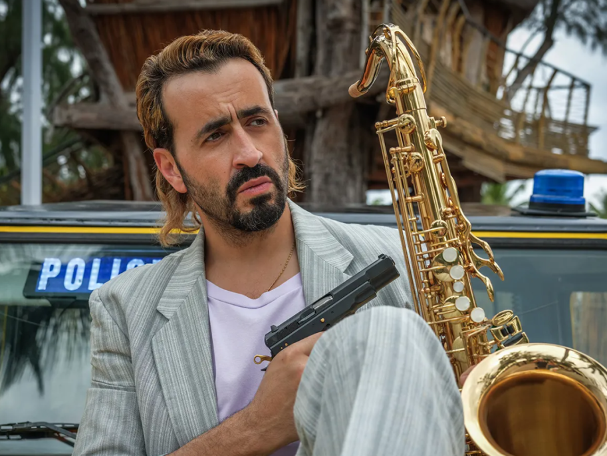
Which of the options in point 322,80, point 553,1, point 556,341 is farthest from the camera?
point 553,1

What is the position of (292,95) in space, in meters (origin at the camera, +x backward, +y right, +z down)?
(-6.30, -0.09, -1.10)

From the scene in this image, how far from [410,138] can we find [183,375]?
39.7 inches

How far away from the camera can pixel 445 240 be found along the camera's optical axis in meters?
2.28

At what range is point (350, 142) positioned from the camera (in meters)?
6.27

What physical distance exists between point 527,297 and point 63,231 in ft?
5.60

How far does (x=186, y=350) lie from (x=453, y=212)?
2.97 feet

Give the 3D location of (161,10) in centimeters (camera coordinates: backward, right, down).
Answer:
(-654, -123, -188)

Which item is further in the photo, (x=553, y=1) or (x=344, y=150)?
(x=553, y=1)

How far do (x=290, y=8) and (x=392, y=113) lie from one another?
1.50 meters

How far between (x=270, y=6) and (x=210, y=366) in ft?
16.6

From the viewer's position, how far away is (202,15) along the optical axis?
6.67m

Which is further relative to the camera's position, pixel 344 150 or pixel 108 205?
pixel 344 150

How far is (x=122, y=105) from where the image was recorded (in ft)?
22.2

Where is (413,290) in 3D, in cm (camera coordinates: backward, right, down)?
(-228, 33, 19)

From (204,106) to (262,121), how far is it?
0.58 ft

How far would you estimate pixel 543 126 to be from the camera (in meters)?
7.55

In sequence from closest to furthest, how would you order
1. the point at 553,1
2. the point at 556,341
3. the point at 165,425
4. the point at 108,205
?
the point at 165,425
the point at 556,341
the point at 108,205
the point at 553,1

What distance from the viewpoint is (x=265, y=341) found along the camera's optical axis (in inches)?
79.9

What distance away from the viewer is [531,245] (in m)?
2.75

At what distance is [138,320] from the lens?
91.0 inches

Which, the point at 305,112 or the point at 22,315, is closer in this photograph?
the point at 22,315

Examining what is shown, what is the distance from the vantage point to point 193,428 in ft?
7.03
